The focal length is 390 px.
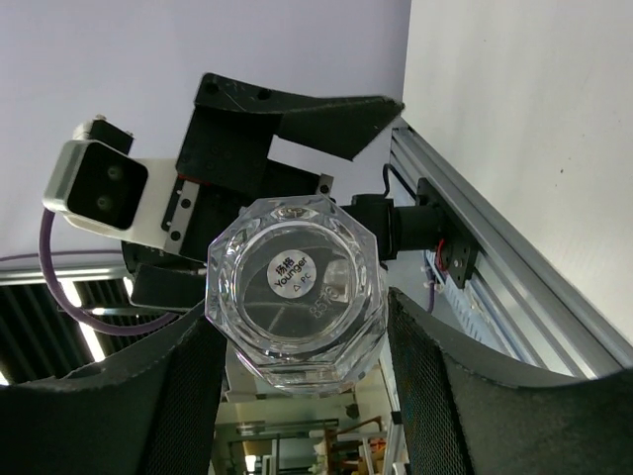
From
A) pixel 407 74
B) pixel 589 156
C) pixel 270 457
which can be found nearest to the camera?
pixel 589 156

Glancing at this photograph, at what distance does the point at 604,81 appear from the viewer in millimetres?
251

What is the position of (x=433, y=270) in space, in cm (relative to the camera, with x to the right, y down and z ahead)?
(18.2, 4.9, 59.0)

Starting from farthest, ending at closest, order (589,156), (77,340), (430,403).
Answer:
(77,340) → (589,156) → (430,403)

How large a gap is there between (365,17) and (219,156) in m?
0.58

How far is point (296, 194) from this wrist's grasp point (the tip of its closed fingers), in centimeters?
11.3

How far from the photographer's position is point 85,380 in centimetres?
6.4

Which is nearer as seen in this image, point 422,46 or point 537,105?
point 537,105

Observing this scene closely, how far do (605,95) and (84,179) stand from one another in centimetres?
32.2

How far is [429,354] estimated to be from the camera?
88 mm

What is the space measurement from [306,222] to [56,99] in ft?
2.58

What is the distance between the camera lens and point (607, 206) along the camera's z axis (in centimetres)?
25.4

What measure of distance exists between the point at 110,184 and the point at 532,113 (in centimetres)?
33.1

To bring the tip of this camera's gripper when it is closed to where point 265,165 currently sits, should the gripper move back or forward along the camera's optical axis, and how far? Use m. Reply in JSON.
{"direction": "forward", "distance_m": 0.086}

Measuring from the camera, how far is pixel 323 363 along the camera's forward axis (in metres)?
0.12

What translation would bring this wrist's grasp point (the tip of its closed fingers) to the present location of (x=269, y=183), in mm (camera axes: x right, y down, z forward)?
(-27, -56, 97)

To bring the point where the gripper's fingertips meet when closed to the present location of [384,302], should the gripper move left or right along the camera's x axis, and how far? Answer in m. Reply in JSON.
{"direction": "right", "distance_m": 0.024}

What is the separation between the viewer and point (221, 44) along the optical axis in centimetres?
67.9

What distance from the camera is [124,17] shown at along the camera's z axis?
64.5 cm

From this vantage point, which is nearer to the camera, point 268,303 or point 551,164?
point 268,303

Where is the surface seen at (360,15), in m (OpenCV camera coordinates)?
(0.080, -0.390, 0.671)

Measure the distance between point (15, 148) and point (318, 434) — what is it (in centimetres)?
407.8

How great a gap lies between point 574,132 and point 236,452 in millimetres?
4533

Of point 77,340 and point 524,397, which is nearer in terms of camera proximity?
point 524,397

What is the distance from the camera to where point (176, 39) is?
66.8 cm

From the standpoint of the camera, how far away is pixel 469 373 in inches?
2.66

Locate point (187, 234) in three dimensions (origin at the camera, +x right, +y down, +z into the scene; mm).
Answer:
(-76, -3, 229)
